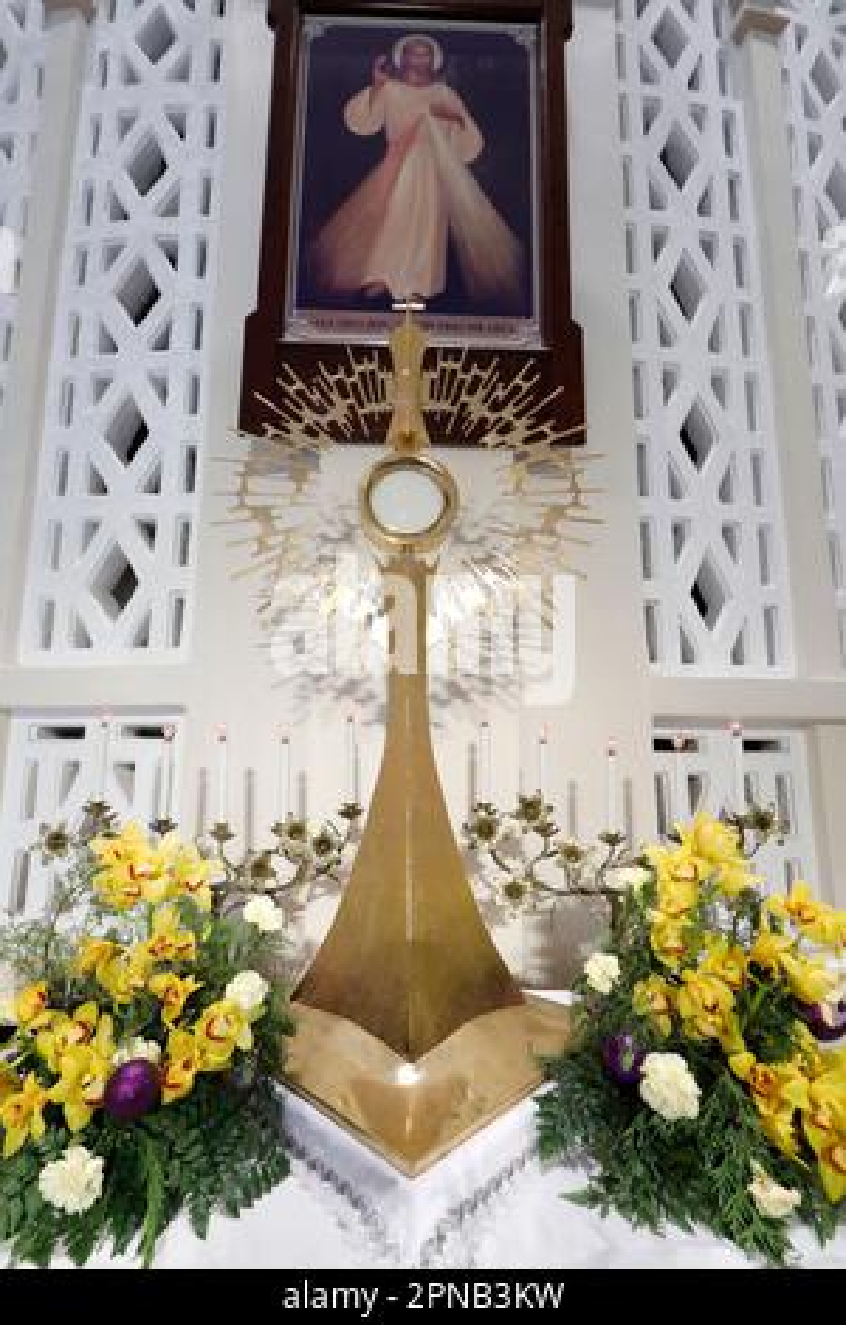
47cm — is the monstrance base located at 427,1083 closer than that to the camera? No
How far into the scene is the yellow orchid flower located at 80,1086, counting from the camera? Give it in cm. That's 103.6cm.
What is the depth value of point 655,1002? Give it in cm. Point 655,1002 sits about 110.2cm away.
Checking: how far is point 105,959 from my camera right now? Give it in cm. I'd estimate 111.6cm.
